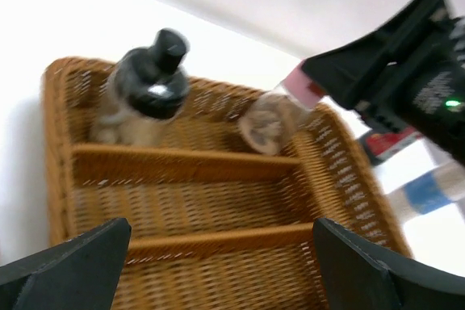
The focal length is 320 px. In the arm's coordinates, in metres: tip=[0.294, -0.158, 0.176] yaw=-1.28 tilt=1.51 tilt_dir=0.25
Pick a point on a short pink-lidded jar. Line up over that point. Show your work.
Short pink-lidded jar: at (278, 115)
Going straight down, the gripper lands at: (133, 304)
Gap right in the picture: about 0.093 m
Gap up in the picture: about 0.181 m
Picture right, in the arm's axes = (cos(yaw), sin(yaw)) = (cos(-1.28), sin(-1.28)) = (0.287, -0.958)
Picture up, in the arm's axes = (-sin(yaw), cos(yaw)) = (0.958, 0.287)
Move = gap right * picture right + gap up * picture up = 0.093 * (0.287, -0.958) + 0.181 * (0.958, 0.287) = (0.200, -0.037) m
Target = tip + move = (0.294, -0.158) + (0.200, -0.037) = (0.494, -0.195) m
Distance to move = sqrt(0.200^2 + (-0.037)^2) = 0.203 m
Lined up before moving (within 0.02 m)? 0.203 >= 0.02, so no
